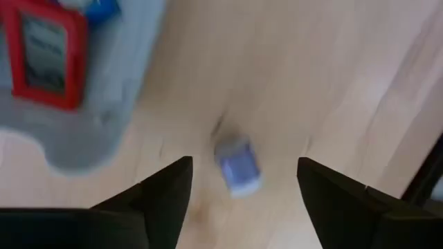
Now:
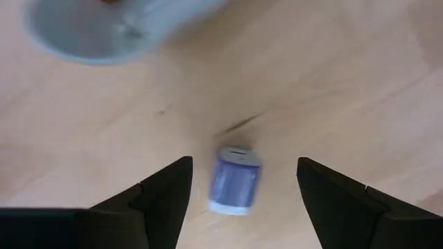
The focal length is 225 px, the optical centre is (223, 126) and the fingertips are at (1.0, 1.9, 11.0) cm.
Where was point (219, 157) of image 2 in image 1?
[218, 154]
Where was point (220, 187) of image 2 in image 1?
[231, 176]
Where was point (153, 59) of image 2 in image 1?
[134, 118]
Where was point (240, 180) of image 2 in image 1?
[241, 160]
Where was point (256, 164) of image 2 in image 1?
[246, 142]
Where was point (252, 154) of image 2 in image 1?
[240, 137]
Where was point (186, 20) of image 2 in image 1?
[141, 75]
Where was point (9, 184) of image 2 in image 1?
out of view
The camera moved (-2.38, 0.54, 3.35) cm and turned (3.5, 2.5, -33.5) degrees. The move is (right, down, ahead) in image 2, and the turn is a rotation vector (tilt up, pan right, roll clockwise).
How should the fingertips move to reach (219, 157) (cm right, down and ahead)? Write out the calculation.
In image 1: (218, 154)
Lens distortion: small
Corrected for the turn = (218, 154) rotated by (-3.5, -2.5, 33.5) degrees = (190, 157)
Shift in x = 190 - 219 = -29 px
Pixels from centre = 190 - 223 = -33 px
Depth = (focal length * move right - pixels from centre * move ahead) / shift = (225 * (-2.38) - (-33) * 3.35) / (-29) = (-535.5 - (-110.55)) / (-29) = -424.95 / (-29) = 14.7 cm
Right of the camera = (x - centre x) * depth / focal length = (219 - 223) * 14.7 / 225 = -0.3 cm
Down from the camera = (y - centre y) * depth / focal length = (157 - 126) * 14.7 / 225 = 2.0 cm
Offset = (right, down, depth) - fingertips = (-0.3, 2.0, 14.7) - (1.0, 1.9, 11.0) = (-1.3, 0.1, 3.7) cm
Between the fingers? no
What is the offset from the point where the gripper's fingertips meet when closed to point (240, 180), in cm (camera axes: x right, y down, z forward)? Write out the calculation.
In image 1: (241, 160)
Lens distortion: small
Corrected for the turn = (241, 160) rotated by (-3.5, -2.5, 33.5) degrees = (206, 175)
Shift in x = 206 - 240 = -34 px
Pixels from centre = 206 - 223 = -17 px
Depth = (focal length * move right - pixels from centre * move ahead) / shift = (225 * (-2.38) - (-17) * 3.35) / (-34) = (-535.5 - (-56.95)) / (-34) = -478.55 / (-34) = 14.1 cm
Right of the camera = (x - centre x) * depth / focal length = (240 - 223) * 14.1 / 225 = 1.1 cm
Down from the camera = (y - centre y) * depth / focal length = (180 - 126) * 14.1 / 225 = 3.4 cm
Offset = (right, down, depth) - fingertips = (1.1, 3.4, 14.1) - (1.0, 1.9, 11.0) = (0.1, 1.5, 3.1) cm
Between the fingers? no
